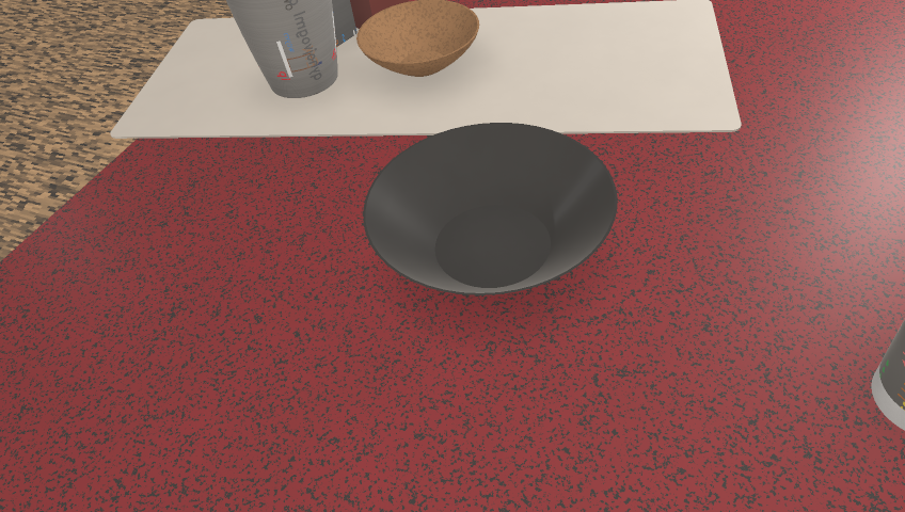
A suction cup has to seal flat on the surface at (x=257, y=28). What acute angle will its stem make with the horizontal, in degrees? ~6°.
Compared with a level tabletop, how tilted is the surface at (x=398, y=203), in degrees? ~46°.
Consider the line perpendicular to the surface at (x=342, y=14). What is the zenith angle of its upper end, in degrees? ~90°.
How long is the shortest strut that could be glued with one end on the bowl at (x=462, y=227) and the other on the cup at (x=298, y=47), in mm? ~181 mm.
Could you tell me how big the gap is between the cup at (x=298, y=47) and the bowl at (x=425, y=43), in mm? ~20 mm.
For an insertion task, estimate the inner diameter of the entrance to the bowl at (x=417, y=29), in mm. ~113 mm.
